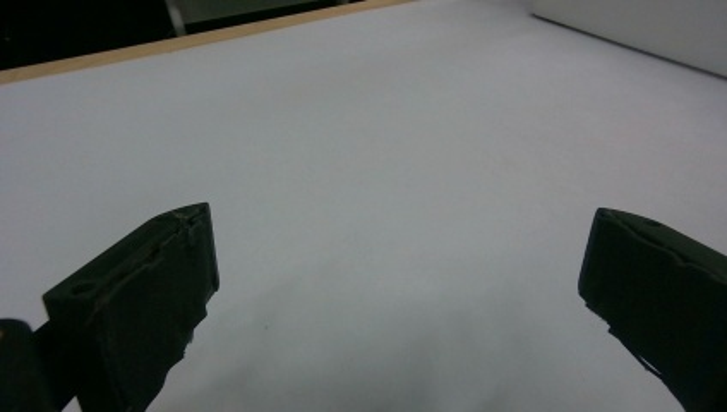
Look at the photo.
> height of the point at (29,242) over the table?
Its height is 0.0 centimetres.
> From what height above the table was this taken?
It's 14.4 centimetres up.
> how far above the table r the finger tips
I'd estimate 6.0 centimetres.
